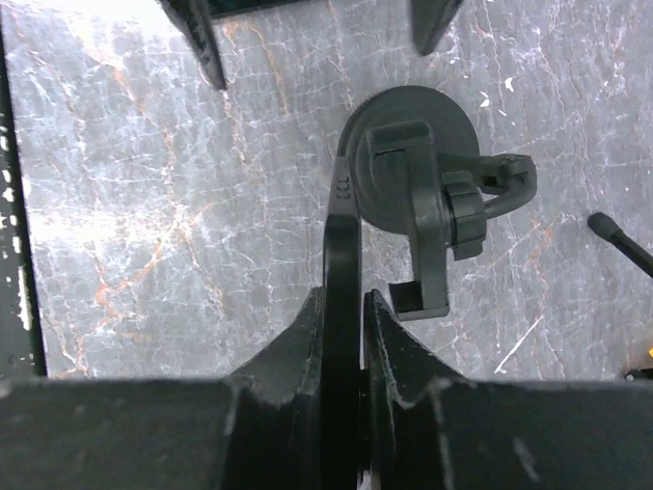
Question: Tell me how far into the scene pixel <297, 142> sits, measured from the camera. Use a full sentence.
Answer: Pixel <297, 142> appears at a camera distance of 0.332 metres.

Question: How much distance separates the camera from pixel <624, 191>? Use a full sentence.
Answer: The depth of pixel <624, 191> is 0.391 metres.

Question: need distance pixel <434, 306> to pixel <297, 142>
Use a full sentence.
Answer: The real-world distance between pixel <434, 306> and pixel <297, 142> is approximately 0.195 metres.

